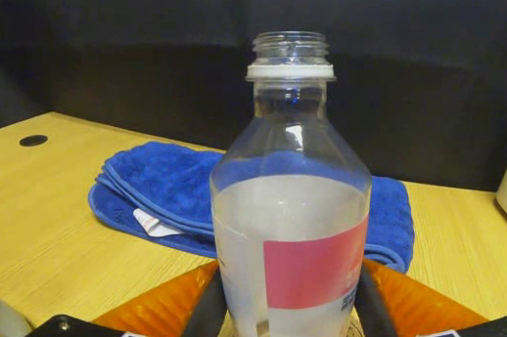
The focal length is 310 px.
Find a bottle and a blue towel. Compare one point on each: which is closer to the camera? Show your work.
Bottle: at (292, 181), depth ≈ 8.5 cm
Blue towel: at (153, 179), depth ≈ 25.9 cm
Depths: 8.5 < 25.9
Closer: bottle
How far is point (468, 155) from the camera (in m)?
0.33
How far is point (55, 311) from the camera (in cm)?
12.2
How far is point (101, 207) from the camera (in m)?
0.23
